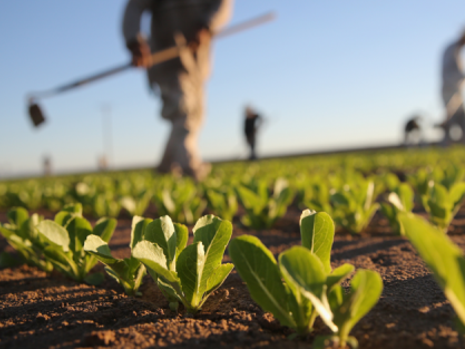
Q1. At what distance from the camera does the light-colored pants at (182, 121) appear?
Options: 7 feet | 22 feet | 10 feet | 15 feet
A1. 10 feet

Q2. What's the spatial distance between the long-handled hoe at (114, 70) and the light-colored pants at (182, 121)?
Options: 1 foot | 2 feet | 4 feet
A2. 2 feet

Q3. distance from camera to the long-handled hoe at (114, 70)?
Options: 8 feet | 14 feet
A3. 8 feet

